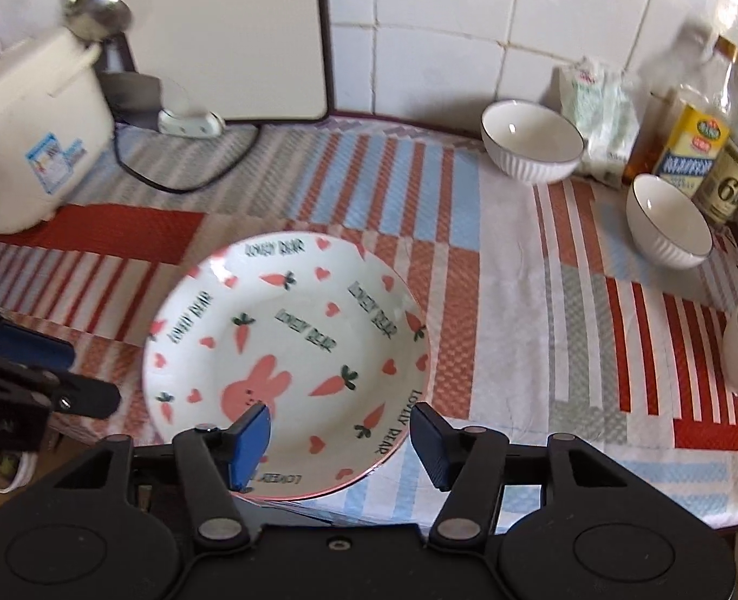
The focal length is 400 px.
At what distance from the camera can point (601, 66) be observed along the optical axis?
0.360 m

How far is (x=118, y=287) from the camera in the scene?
0.346m

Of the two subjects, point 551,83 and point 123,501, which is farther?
point 551,83

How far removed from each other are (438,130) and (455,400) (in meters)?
0.342

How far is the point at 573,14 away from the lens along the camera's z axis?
1.048 feet

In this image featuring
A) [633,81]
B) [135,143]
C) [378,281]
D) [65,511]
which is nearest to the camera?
[65,511]

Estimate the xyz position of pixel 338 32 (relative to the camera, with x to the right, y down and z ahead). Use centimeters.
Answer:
(-3.0, -31.8, 40.3)

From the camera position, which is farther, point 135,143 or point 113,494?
point 135,143

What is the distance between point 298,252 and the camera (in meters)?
0.318

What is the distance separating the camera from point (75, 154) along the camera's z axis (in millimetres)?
388

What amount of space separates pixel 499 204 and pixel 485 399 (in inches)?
8.45

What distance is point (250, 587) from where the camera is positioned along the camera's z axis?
4.2 cm

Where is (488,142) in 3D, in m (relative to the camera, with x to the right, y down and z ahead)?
(0.129, -0.168, 0.396)

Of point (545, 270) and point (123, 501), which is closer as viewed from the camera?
point (123, 501)

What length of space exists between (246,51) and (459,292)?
361 mm

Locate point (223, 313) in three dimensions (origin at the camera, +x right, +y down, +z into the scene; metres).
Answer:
(-0.114, 0.010, 0.304)

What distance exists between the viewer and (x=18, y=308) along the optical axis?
0.329m

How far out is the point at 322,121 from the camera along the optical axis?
47.1 centimetres

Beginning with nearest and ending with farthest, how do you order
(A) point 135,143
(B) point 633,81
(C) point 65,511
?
(C) point 65,511, (B) point 633,81, (A) point 135,143

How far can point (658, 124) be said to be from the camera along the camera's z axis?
1.259 ft

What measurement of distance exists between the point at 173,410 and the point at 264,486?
0.086 meters

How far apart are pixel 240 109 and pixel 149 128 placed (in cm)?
15.4

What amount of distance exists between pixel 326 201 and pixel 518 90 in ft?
0.909
